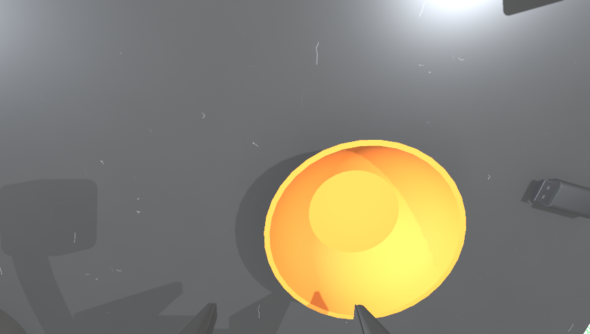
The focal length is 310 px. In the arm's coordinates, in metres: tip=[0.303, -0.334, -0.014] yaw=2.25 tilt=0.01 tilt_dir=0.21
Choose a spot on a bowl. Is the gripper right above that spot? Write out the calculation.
Bowl: at (364, 229)
Spot straight below the gripper: (286, 283)
Gap right in the picture ≈ 0.050 m
Gap up in the picture ≈ 0.019 m
Picture right, in the arm's axes = (cos(yaw), sin(yaw)) = (cos(2.25), sin(2.25)) = (-0.628, 0.778)
Picture up, in the arm's axes = (-sin(yaw), cos(yaw)) = (-0.778, -0.628)
Move = gap right · picture right + gap up · picture up = 0.050 · (-0.628, 0.778) + 0.019 · (-0.778, -0.628) = (-0.046, 0.027) m
Target = tip + move = (0.303, -0.334) + (-0.046, 0.027) = (0.257, -0.307) m
Length of the move = √((-0.046)² + 0.027²) = 0.053 m
Lined up (within 0.02 m)? 0.053 ≥ 0.02, so no
